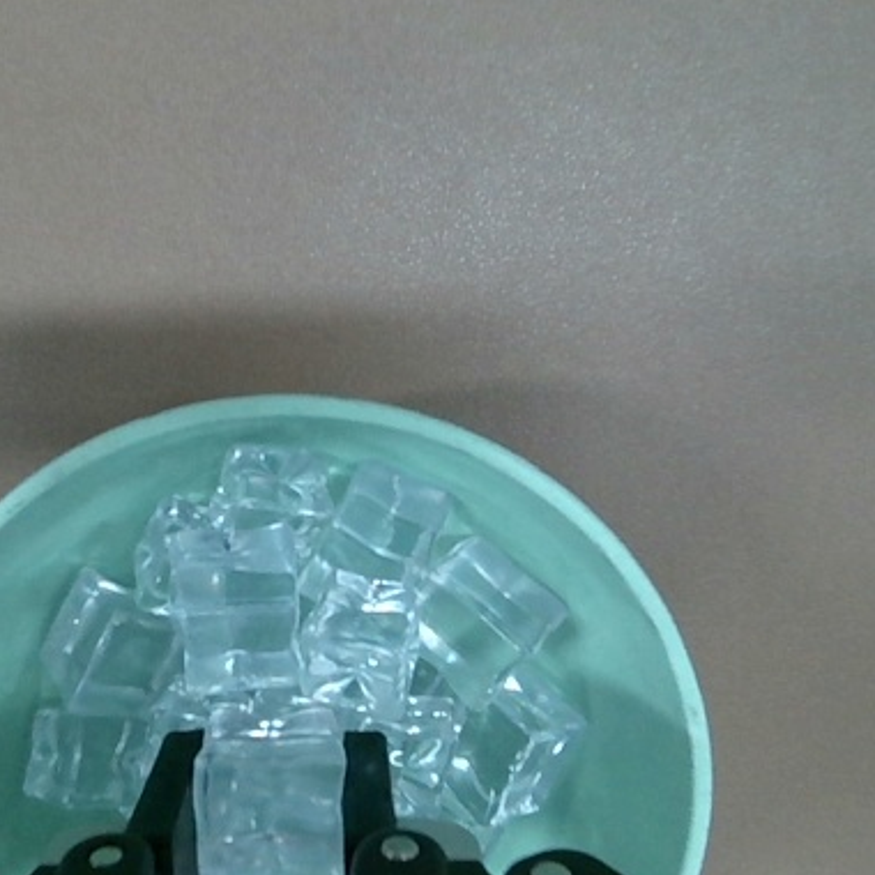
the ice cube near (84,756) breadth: 2 cm.
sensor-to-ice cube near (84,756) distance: 17 cm.
